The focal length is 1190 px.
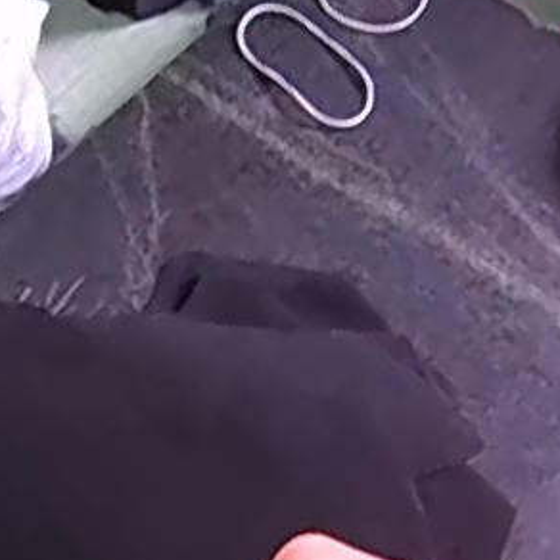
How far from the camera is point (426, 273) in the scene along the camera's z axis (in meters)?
0.440

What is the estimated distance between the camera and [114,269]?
0.424 metres

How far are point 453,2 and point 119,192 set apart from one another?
17.7cm

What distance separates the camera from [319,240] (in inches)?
17.46

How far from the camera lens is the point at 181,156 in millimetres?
457

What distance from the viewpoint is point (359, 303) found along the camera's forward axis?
0.415m

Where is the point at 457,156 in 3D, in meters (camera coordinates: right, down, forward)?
(0.070, -0.049, 0.473)

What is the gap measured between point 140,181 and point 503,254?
0.139 metres

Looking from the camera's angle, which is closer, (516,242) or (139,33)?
(516,242)

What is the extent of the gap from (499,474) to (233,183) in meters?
0.148

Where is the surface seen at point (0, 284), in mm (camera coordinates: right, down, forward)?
(-98, 2, 416)

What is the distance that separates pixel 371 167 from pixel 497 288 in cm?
6.9

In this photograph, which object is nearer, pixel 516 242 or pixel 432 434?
pixel 432 434

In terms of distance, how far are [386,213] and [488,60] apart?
0.092 m

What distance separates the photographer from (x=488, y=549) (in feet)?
1.114

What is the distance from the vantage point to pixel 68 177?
1.461 feet

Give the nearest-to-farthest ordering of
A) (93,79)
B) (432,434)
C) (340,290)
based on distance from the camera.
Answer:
1. (432,434)
2. (340,290)
3. (93,79)

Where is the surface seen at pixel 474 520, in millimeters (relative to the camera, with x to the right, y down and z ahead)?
(56, 70, 344)

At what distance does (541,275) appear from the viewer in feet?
1.457

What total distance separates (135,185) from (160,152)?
0.018 metres

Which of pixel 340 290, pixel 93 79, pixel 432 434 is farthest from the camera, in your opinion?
pixel 93 79

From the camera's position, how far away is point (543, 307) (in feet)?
1.431
